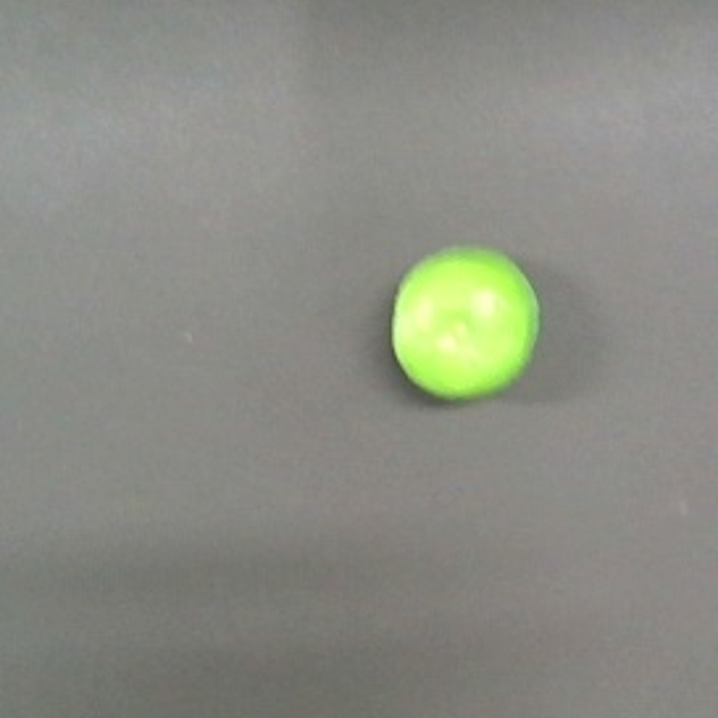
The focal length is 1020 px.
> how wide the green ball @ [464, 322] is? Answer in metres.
0.070 m
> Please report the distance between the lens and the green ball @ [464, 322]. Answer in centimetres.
47.5 cm
